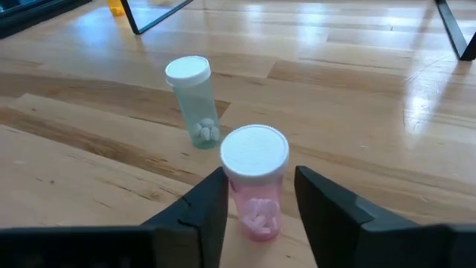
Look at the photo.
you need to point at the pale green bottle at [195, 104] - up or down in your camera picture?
up
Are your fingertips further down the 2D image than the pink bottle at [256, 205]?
no
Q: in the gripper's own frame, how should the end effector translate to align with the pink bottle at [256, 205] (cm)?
left 0.5, down 0.7
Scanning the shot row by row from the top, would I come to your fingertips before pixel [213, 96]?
no
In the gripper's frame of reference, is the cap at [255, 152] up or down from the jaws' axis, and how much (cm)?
up 1.8
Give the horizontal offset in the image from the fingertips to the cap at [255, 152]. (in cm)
left 0.6
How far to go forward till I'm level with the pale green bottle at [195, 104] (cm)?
5.1
